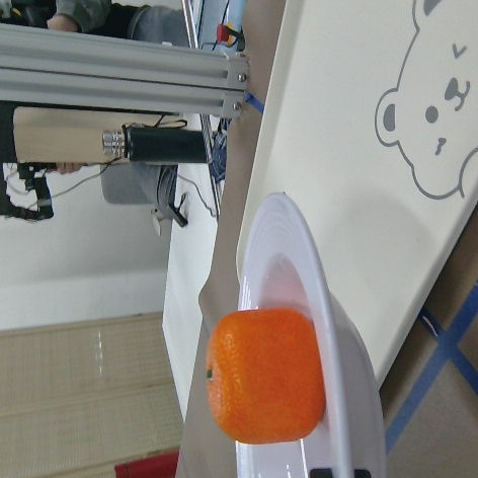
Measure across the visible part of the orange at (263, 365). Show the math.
Real size ≈ 6.7 cm
Edges: (258, 310), (270, 442)
Apparent size = √((270 - 258)² + (442 - 310)²) = 133 px
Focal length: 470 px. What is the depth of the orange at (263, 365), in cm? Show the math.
Distance from the camera = focal length × real size / apparent size = 470 × 6.7 / 133 = 23.7 cm
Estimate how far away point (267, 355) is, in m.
0.233
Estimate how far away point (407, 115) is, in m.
0.282
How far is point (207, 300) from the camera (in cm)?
72.1
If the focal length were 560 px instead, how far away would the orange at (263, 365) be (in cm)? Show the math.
Distance from the camera = focal length × real size / apparent size = 560 × 6.7 / 133 = 28.2 cm
